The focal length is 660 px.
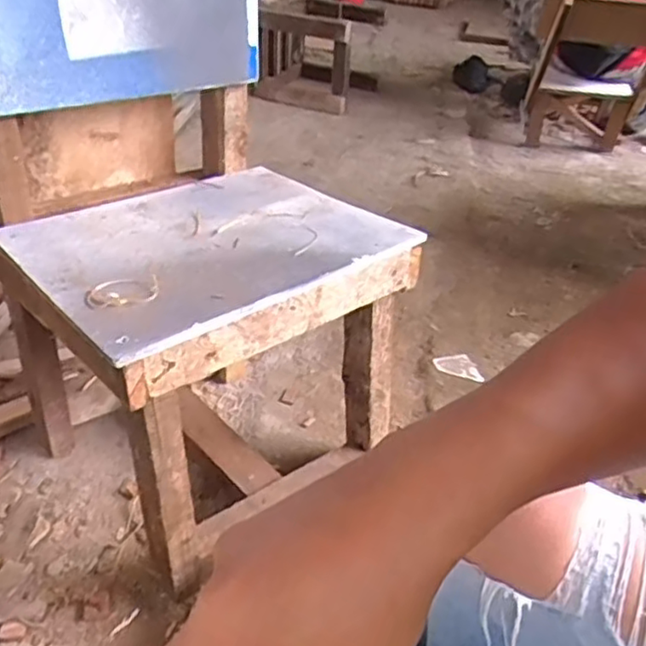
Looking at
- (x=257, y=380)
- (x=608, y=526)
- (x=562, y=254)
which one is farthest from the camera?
(x=562, y=254)

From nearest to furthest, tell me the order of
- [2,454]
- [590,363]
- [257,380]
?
1. [590,363]
2. [2,454]
3. [257,380]

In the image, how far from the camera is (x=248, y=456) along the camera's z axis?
0.94 m

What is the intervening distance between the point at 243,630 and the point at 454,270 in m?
1.28

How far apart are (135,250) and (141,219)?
0.10 m

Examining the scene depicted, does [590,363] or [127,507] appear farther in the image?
[127,507]

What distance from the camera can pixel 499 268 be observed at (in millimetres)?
1476

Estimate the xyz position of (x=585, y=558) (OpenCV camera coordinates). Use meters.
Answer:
(0.147, 0.132, 0.377)

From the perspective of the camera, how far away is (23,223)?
79.1 cm

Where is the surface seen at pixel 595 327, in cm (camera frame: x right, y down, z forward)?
(10.8, 0.2, 26.3)

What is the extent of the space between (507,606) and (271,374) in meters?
0.82

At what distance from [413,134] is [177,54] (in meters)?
1.35

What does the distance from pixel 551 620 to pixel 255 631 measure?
222 millimetres

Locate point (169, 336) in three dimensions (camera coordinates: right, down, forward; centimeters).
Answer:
(-14.4, 1.3, 61.6)

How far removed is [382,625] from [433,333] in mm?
1096

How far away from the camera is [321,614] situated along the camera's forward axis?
221mm

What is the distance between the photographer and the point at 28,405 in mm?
1012

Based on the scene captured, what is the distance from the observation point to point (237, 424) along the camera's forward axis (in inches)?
42.56

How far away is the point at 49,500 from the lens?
3.064ft

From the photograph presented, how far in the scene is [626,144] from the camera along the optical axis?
2366 millimetres

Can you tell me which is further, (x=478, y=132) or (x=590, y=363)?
(x=478, y=132)

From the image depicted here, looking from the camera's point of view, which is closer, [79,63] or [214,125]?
[79,63]

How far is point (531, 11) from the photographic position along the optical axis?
2.05 m
